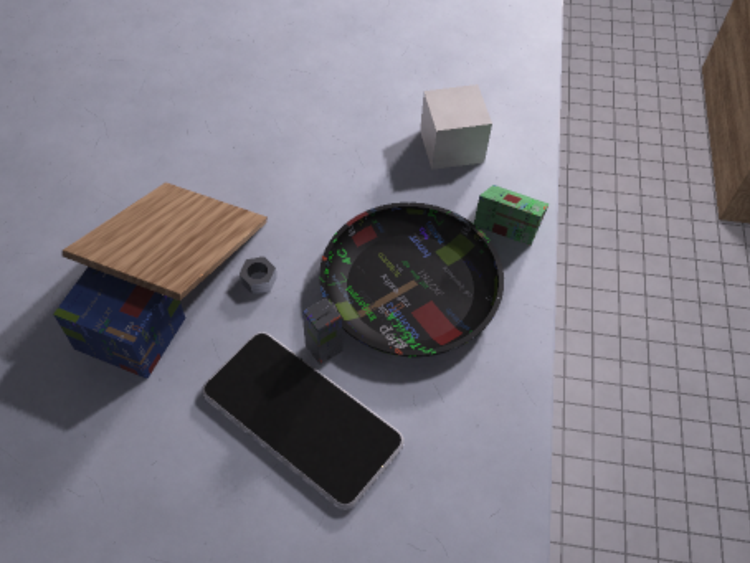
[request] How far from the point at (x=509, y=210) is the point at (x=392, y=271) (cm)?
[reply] 10.6cm
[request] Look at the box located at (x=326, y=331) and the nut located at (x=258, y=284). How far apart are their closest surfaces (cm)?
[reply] 5.8cm
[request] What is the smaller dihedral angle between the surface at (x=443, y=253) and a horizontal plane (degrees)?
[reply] 1 deg
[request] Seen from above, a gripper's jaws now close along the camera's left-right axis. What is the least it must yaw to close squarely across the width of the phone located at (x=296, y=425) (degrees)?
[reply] 53 deg
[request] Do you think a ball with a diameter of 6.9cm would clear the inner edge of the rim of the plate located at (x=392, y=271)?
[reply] Yes
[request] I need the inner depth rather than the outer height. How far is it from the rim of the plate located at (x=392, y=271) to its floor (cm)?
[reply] 1.7cm
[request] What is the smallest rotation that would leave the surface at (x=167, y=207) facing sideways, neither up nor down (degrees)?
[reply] 65 deg
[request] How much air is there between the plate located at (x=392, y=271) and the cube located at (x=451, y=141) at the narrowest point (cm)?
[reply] 5.5cm
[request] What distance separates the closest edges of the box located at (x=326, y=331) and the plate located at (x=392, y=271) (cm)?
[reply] 0.6cm
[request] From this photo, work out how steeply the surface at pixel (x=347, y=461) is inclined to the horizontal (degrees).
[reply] 0 deg
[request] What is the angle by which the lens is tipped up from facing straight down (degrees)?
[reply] 34 deg
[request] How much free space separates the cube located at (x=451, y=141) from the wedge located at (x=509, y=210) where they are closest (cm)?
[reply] 2.6cm
